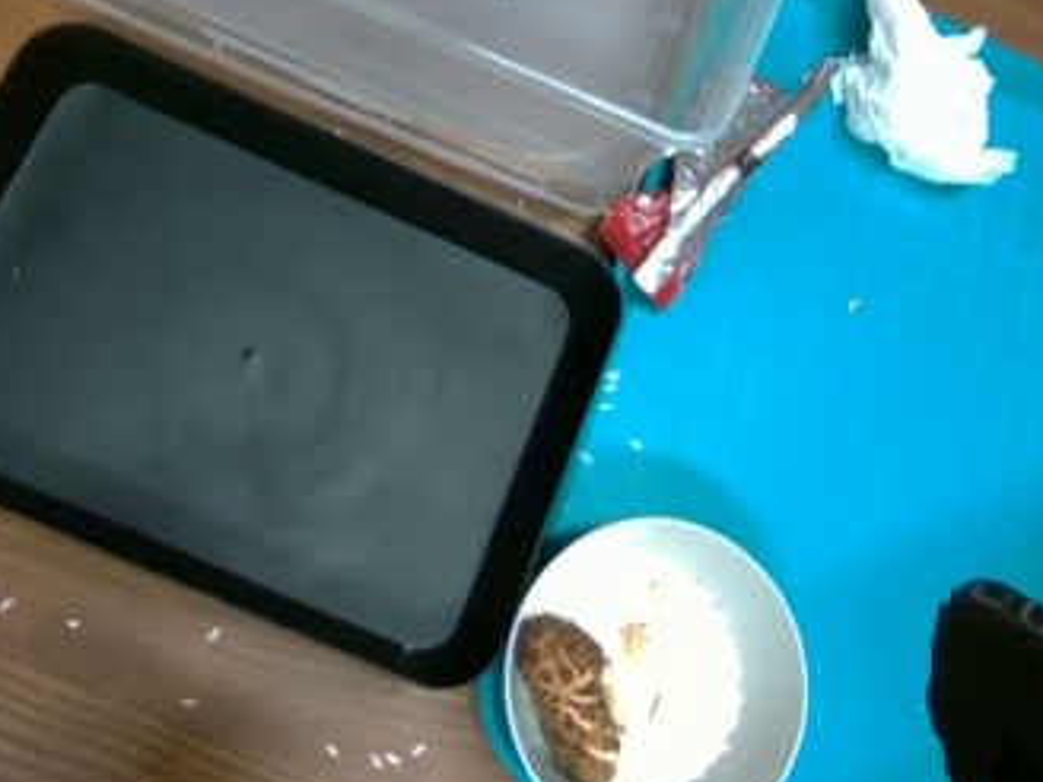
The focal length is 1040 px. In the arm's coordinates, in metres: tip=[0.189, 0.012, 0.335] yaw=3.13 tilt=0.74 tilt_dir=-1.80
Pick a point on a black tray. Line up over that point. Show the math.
Black tray: at (221, 344)
Where the gripper would land: (272, 552)
Error right in the image: about -0.025 m
Error up in the image: about 0.084 m
Image right, in the arm's axes = (cos(yaw), sin(yaw)) = (cos(3.13), sin(3.13)) = (-1.000, 0.012)
Image up, in the arm's axes = (-sin(yaw), cos(yaw)) = (-0.012, -1.000)
Move = error right * image right + error up * image up = -0.025 * (-1.000, 0.012) + 0.084 * (-0.012, -1.000) = (0.024, -0.084) m
Target = tip + move = (0.189, 0.012) + (0.024, -0.084) = (0.213, -0.072) m
Distance to move = sqrt(0.024^2 + (-0.084)^2) = 0.087 m
Lined up to begin with (within 0.02 m)? 0.087 >= 0.02, so no
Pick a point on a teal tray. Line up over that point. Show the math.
Teal tray: at (876, 433)
Where the gripper would land: (272, 552)
Error right in the image: about 0.273 m
Error up in the image: about 0.055 m
Image right, in the arm's axes = (cos(yaw), sin(yaw)) = (cos(3.13), sin(3.13)) = (-1.000, 0.012)
Image up, in the arm's axes = (-sin(yaw), cos(yaw)) = (-0.012, -1.000)
Move = error right * image right + error up * image up = 0.273 * (-1.000, 0.012) + 0.055 * (-0.012, -1.000) = (-0.274, -0.052) m
Target = tip + move = (0.189, 0.012) + (-0.274, -0.052) = (-0.085, -0.040) m
Distance to move = sqrt((-0.274)^2 + (-0.052)^2) = 0.279 m
Lined up to begin with (within 0.02 m)? 0.279 >= 0.02, so no
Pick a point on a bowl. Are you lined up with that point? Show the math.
Bowl: at (643, 545)
Where the gripper would land: (272, 552)
Error right in the image: about 0.155 m
Error up in the image: about 0.005 m
Image right, in the arm's axes = (cos(yaw), sin(yaw)) = (cos(3.13), sin(3.13)) = (-1.000, 0.012)
Image up, in the arm's axes = (-sin(yaw), cos(yaw)) = (-0.012, -1.000)
Move = error right * image right + error up * image up = 0.155 * (-1.000, 0.012) + 0.005 * (-0.012, -1.000) = (-0.155, -0.003) m
Target = tip + move = (0.189, 0.012) + (-0.155, -0.003) = (0.034, 0.009) m
Distance to move = sqrt((-0.155)^2 + (-0.003)^2) = 0.155 m
Lined up (within 0.02 m)? 0.155 >= 0.02, so no
